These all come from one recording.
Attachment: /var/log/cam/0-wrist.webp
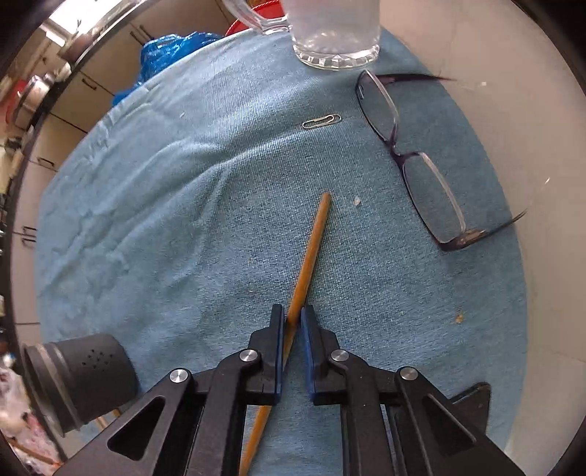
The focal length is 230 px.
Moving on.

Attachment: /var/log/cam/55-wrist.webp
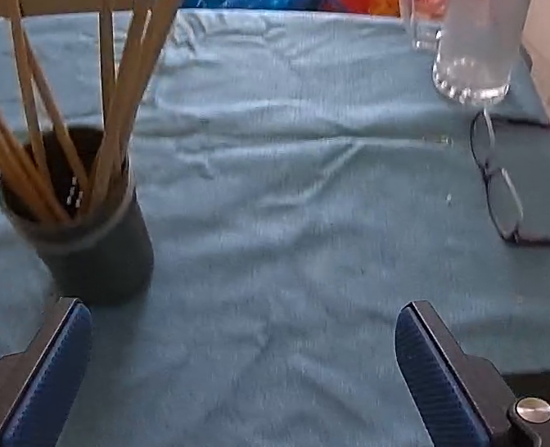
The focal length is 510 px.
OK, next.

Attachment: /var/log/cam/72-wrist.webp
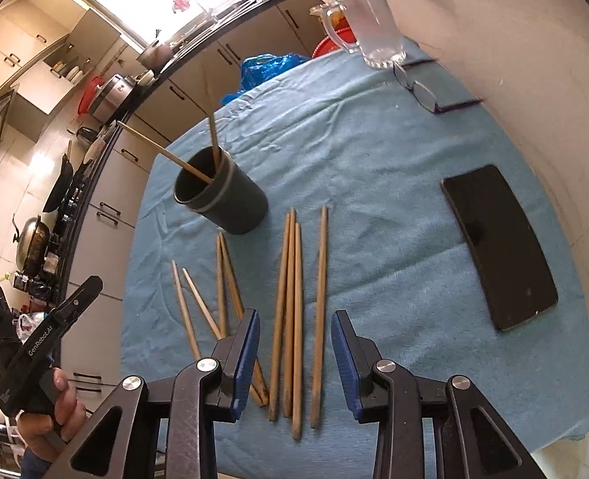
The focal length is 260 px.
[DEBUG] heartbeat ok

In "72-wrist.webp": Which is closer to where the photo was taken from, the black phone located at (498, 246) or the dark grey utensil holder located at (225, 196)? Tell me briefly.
I'd say the black phone.
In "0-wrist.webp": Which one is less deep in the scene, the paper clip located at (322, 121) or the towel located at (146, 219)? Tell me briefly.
The paper clip, I think.
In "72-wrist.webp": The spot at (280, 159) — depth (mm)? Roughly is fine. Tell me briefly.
I'd estimate 369 millimeters.
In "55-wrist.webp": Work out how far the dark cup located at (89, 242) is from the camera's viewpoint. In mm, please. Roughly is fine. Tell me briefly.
270 millimeters from the camera.
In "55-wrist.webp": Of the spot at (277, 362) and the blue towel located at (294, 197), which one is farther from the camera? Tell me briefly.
The blue towel located at (294, 197), it's more distant.
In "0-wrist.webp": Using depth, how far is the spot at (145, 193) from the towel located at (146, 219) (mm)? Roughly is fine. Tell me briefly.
My estimate is 26 millimeters.
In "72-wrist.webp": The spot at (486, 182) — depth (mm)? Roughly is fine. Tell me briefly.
Roughly 207 millimeters from the viewpoint.
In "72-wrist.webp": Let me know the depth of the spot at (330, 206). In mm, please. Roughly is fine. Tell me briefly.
295 millimeters from the camera.
